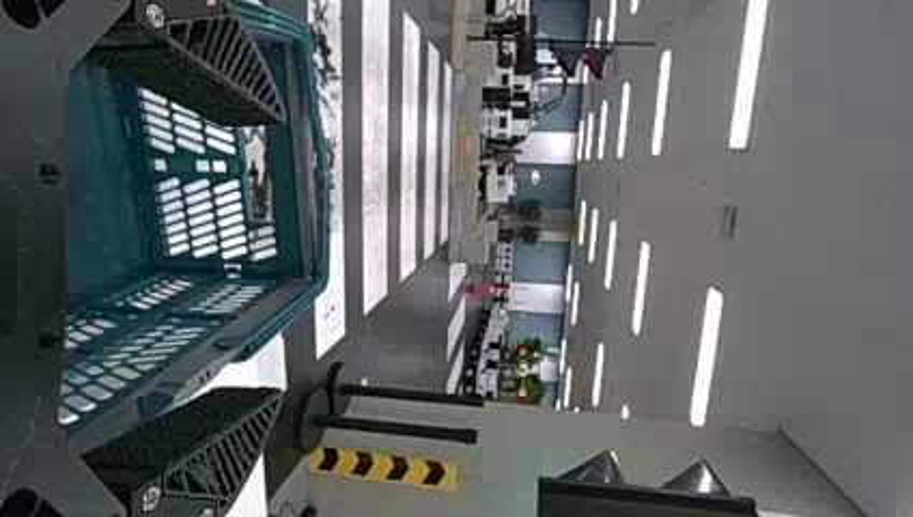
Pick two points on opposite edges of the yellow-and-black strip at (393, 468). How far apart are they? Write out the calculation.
Physical size ≈ 78.8 cm
Opposite edges: (309, 456), (456, 478)
Size in the image = √((456 - 309)² + (478 - 456)²) = 149 px
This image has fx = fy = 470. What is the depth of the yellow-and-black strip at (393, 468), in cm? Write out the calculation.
Distance = focal length · physical size / size in the image = 470 · 78.8 / 149 = 248.6 cm
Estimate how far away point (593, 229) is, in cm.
1036.8
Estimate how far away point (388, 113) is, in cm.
345.2
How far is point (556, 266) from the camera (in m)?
13.456
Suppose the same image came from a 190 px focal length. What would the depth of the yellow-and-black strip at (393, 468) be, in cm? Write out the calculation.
Distance = focal length · physical size / size in the image = 190 · 78.8 / 149 = 100.5 cm
